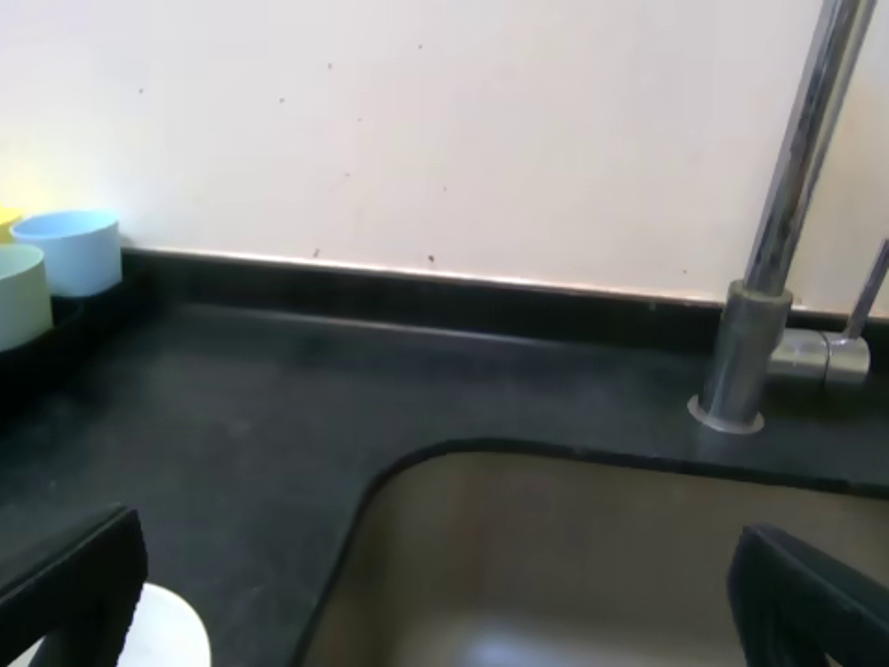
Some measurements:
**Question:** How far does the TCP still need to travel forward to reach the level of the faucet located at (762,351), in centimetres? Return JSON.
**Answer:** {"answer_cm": 26}

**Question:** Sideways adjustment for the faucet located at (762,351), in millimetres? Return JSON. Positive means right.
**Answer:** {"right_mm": 194}

